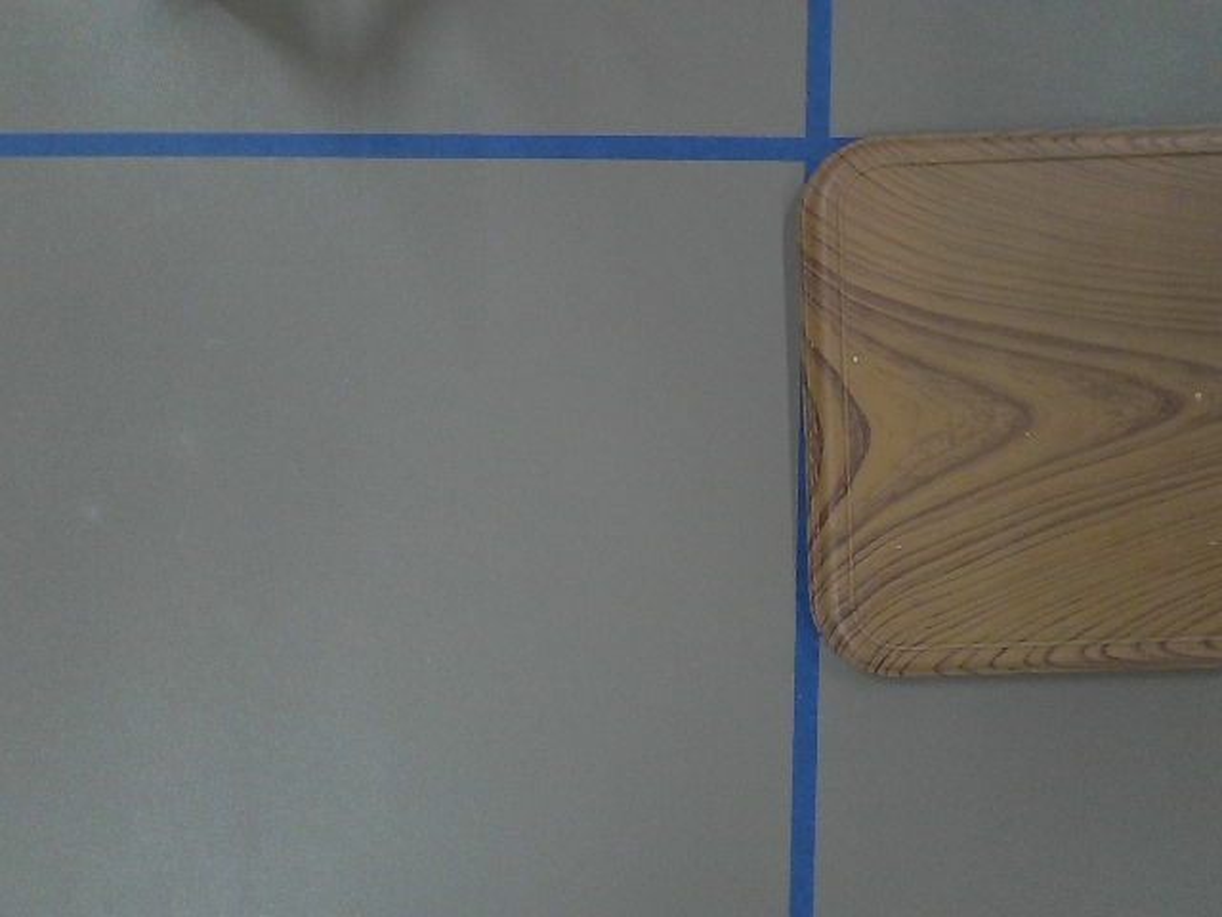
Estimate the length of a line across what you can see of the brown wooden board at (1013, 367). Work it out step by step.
Real size ≈ 21.3 cm
Endpoints: (1011, 136), (1017, 671)
Apparent size = √((1017 - 1011)² + (671 - 136)²) = 535 px
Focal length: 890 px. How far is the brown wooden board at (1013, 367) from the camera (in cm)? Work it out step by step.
Depth = focal length · real size / apparent size = 890 · 21.3 / 535 = 35.4 cm
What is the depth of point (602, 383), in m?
0.372
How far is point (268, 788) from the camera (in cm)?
37.8
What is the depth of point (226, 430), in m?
0.377
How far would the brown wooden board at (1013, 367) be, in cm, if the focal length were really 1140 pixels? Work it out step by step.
Depth = focal length · real size / apparent size = 1140 · 21.3 / 535 = 45.4 cm
